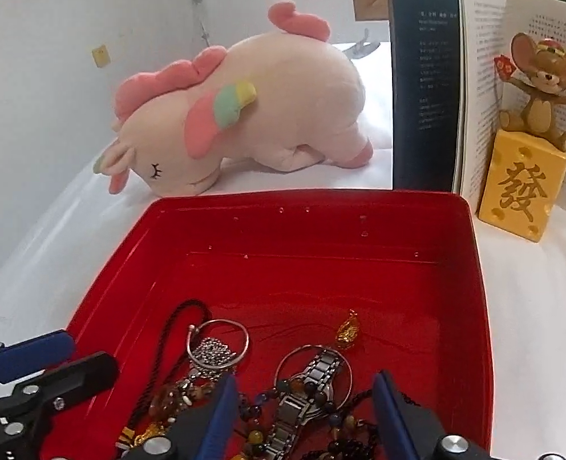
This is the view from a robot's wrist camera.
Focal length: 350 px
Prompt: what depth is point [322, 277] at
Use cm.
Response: 27.0

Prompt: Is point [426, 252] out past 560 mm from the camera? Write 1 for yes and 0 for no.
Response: 0

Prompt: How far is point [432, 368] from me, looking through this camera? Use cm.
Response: 19.1

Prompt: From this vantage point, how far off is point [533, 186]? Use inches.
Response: 9.2

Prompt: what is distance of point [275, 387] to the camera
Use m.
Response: 0.189

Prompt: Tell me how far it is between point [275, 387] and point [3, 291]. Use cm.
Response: 45.9

